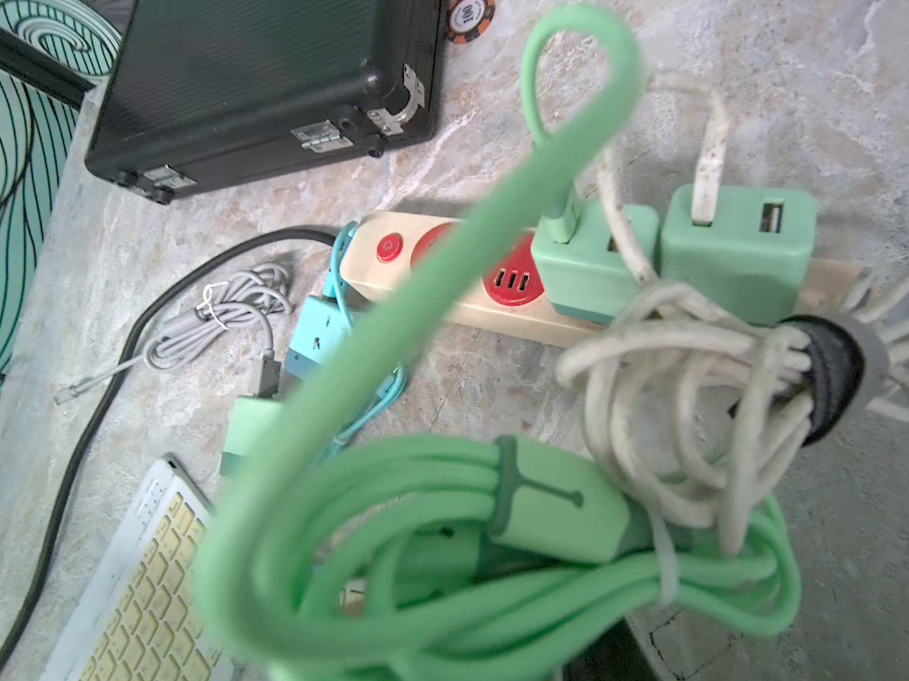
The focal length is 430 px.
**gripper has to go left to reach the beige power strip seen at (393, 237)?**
yes

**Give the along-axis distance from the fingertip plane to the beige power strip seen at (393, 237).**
0.169 meters ahead.

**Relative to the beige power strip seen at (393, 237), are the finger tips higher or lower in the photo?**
The finger tips are lower in the photo.

